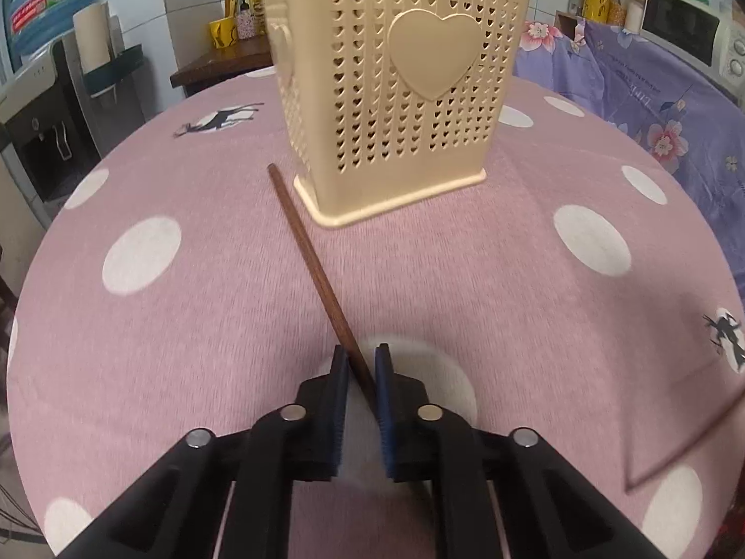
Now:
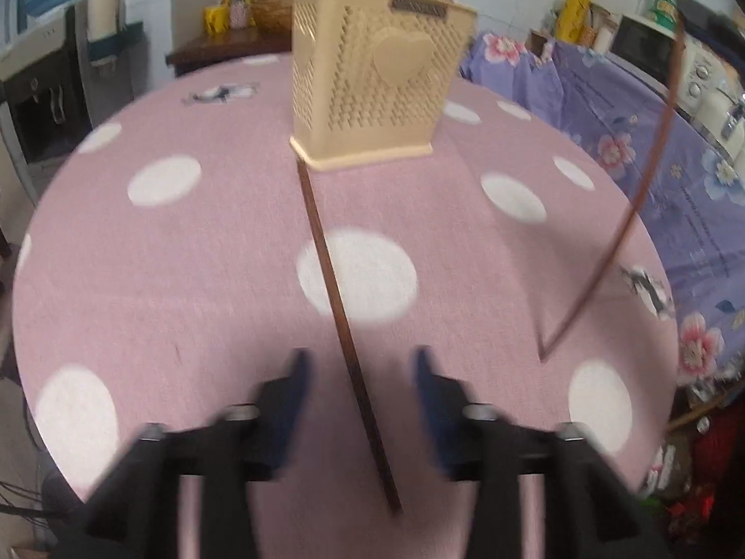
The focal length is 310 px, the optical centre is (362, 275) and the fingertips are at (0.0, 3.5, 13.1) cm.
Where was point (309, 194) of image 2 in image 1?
[321, 275]
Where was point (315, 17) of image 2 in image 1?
[286, 3]
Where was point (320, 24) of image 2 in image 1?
[294, 13]
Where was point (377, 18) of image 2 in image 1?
out of view
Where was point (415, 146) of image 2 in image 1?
[464, 175]
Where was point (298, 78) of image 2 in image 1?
[288, 98]
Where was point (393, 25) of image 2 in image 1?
[417, 5]
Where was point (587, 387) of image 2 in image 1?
[664, 503]
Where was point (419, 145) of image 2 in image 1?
[469, 173]
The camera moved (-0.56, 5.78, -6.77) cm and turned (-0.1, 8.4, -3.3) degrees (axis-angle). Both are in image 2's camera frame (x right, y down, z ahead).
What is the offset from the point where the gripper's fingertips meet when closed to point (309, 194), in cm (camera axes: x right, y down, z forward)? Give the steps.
Same point in image 1: (321, 275)
Lens distortion: small
With the camera's turn undone = (321, 275) rotated by (0.1, -8.4, 3.3) degrees = (274, 271)
Parallax in y = 271 − 194 = 77 px
Pixels from centre = 271 − 275 = -4 px
Depth = (focal length × move down − pixels from centre × move ahead) / parallax = (310 × 5.78 − (-4) × (-6.77)) / 77 = (1791.8 − 27.08) / 77 = 1764.72 / 77 = 22.9 cm
Right of the camera ≈ -4.1 cm
Down from the camera ≈ -6.2 cm
Offset = (right, down, depth) − fingertips = (-4.1, -6.2, 22.9) − (0.0, 3.5, 13.1) = (-4.1, -9.7, 9.8) cm
Between the fingers? no
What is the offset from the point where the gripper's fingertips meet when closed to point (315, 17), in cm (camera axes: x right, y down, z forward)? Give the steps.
Same point in image 1: (286, 3)
Lens distortion: significant, but it mostly cancels in the depth
With the camera's turn undone = (286, 3) rotated by (0.1, -8.4, 3.3) degrees = (252, -16)
Parallax in x = 252 − 315 = -63 px
Pixels from centre = 252 − 362 = -110 px
Depth = (focal length × move right − pixels from centre × move ahead) / parallax = (310 × (-0.56) − (-110) × (-6.77)) / (-63) = (-173.6 − 744.7) / (-63) = -918.3 / (-63) = 14.6 cm
Right of the camera ≈ -3.0 cm
Down from the camera ≈ -16.6 cm
Offset = (right, down, depth) − fingertips = (-3.0, -16.6, 14.6) − (0.0, 3.5, 13.1) = (-3.0, -20.1, 1.5) cm
Between the fingers? no
